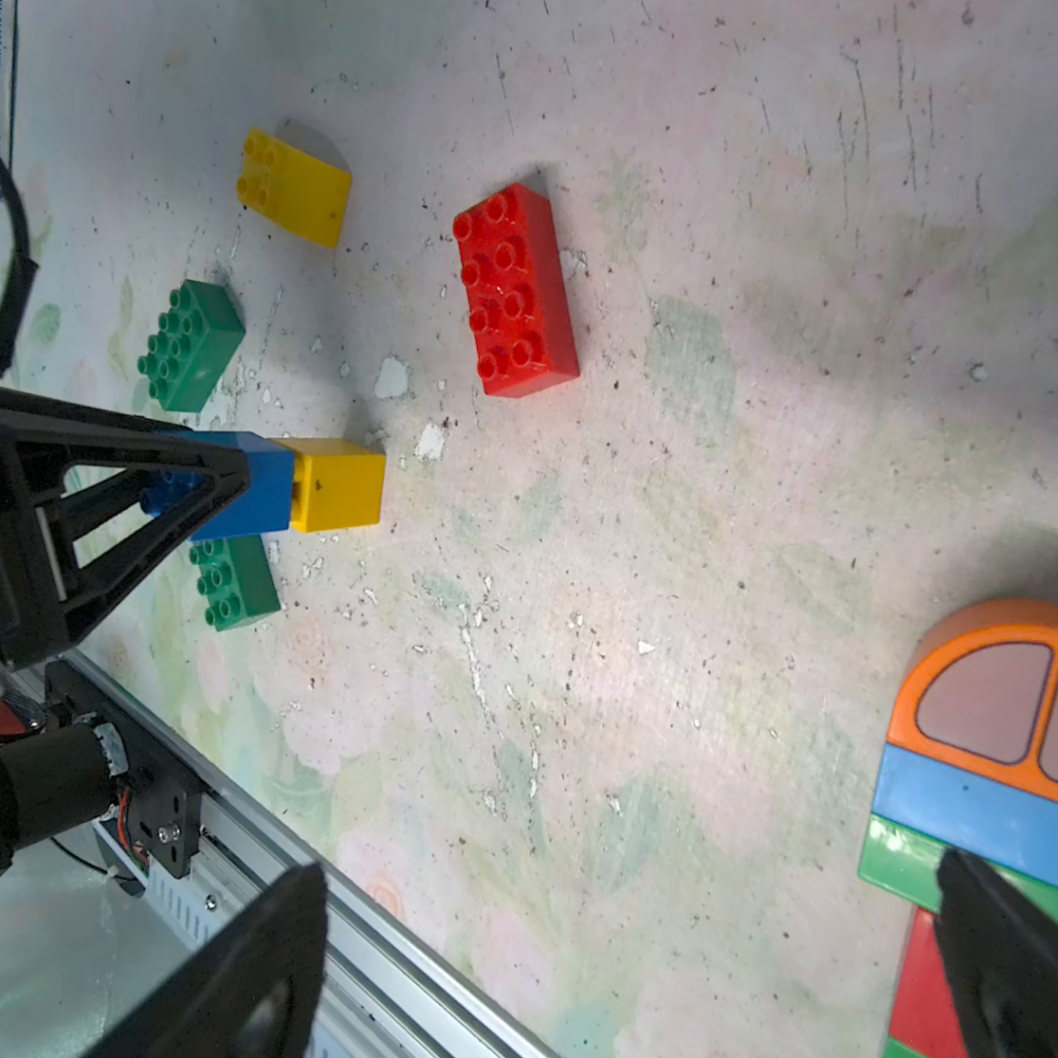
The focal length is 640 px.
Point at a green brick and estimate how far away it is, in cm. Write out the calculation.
Pixel: (200, 334)
Edge pixels: (158, 330), (226, 365)
Span in pixels = sqrt((226 - 158)^2 + (365 - 330)^2) = 76 px
Physical span: about 4.1 cm
Distance from the camera = focal length * physical span / span in pixels = 640 * 4.1 / 76 = 34.5 cm
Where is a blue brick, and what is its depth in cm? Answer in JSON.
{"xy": [1047, 840], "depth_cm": 15.3}
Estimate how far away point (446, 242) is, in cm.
27.2
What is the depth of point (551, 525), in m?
0.256
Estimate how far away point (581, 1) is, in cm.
23.2
